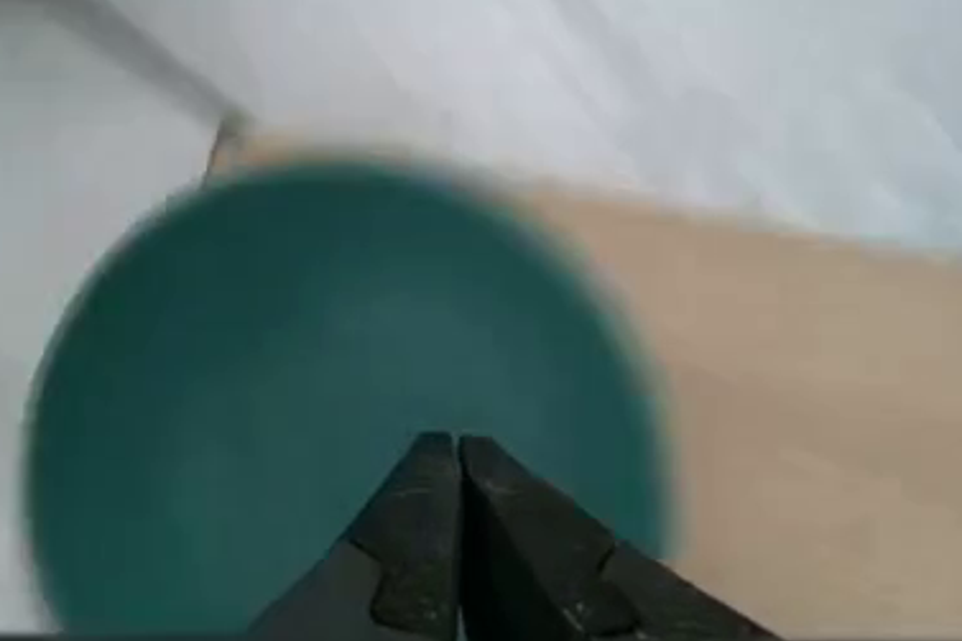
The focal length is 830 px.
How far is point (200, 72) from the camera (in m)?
0.376
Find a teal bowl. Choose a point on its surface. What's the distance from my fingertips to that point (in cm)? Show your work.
Where the fingertips would meet: at (456, 470), depth ≈ 10.9 cm
Teal bowl: at (333, 310), depth ≈ 20.2 cm
Forward = object depth - fingertip depth = 20.2 - 10.9 = 9.3 cm
Right of the fingertips ≈ -2.1 cm
Down from the fingertips ≈ -2.3 cm
Straight-line distance = √(forward² + right² + down²) = √(9.3² + (-2.1)² + (-2.3)²) = 9.8 cm
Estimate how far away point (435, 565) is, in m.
0.069
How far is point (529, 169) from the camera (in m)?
0.317
